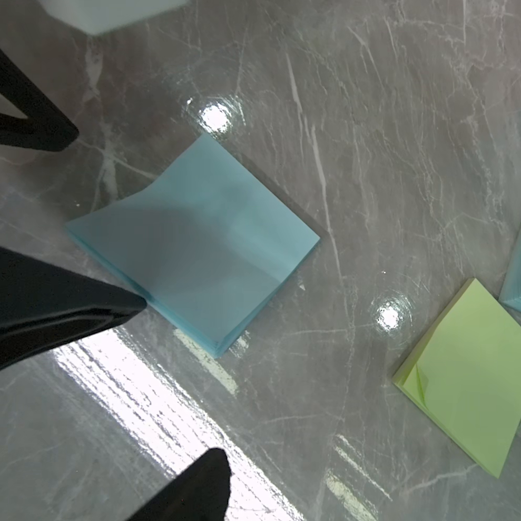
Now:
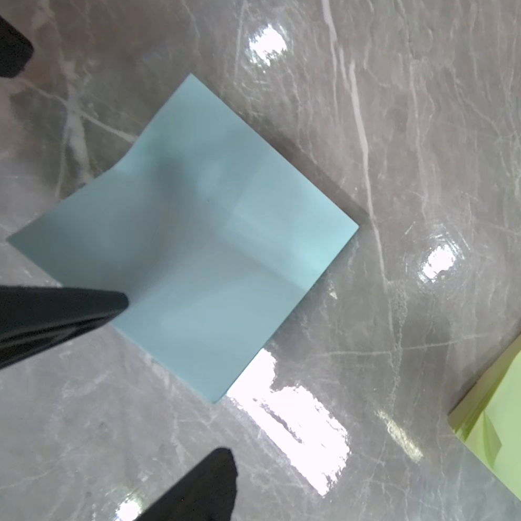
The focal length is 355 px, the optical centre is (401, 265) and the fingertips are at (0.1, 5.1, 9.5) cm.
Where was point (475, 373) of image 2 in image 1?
[411, 344]
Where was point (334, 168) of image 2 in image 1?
[301, 196]
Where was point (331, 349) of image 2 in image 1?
[300, 328]
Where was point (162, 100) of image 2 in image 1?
[178, 150]
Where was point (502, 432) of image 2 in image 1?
[435, 389]
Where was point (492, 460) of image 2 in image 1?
[429, 411]
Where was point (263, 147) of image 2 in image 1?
[253, 181]
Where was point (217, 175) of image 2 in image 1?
[219, 201]
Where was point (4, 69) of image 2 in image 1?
[56, 145]
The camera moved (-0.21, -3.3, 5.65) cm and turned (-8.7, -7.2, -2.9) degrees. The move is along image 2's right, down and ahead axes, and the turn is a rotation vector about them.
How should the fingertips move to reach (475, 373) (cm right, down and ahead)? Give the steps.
Same point in image 1: (411, 344)
Lens distortion: small
Without the rotation = (411, 344) rotated by (8.7, 7.2, 2.9) degrees = (453, 291)
Disparity in y = 291 − 373 = -82 px
Pixels from centre = 291 − 265 = 26 px
Depth = (focal length × move down − pixels from centre × move ahead) / disparity = (355 × (-3.3) − 26 × 5.65) / (-82) = (-1171.5 − 146.9) / (-82) = -1318.4 / (-82) = 16.1 cm
Right of the camera ≈ 3.4 cm
Down from the camera ≈ 4.6 cm
From the fingertips = (right, down, depth) − fingertips = (3.4, 4.6, 16.1) − (0.1, 5.1, 9.5) = (3.3, -0.5, 6.6) cm
Between the fingers? no
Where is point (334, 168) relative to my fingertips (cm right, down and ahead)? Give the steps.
Same point in image 1: (301, 196)
Lens distortion: small
Without the rotation = (301, 196) rotated by (8.7, 7.2, 2.9) degrees = (350, 137)
Disparity in y = 137 − 168 = -31 px
Pixels from centre = 137 − 265 = -128 px
Depth = (focal length × move down − pixels from centre × move ahead) / disparity = (355 × (-3.3) − (-128) × 5.65) / (-31) = (-1171.5 − (-723.2)) / (-31) = -448.3 / (-31) = 14.5 cm
Right of the camera ≈ -2.7 cm
Down from the camera ≈ -3.6 cm
From the fingertips = (right, down, depth) − fingertips = (-2.7, -3.6, 14.5) − (0.1, 5.1, 9.5) = (-2.8, -8.7, 5.0) cm
Between the fingers? no
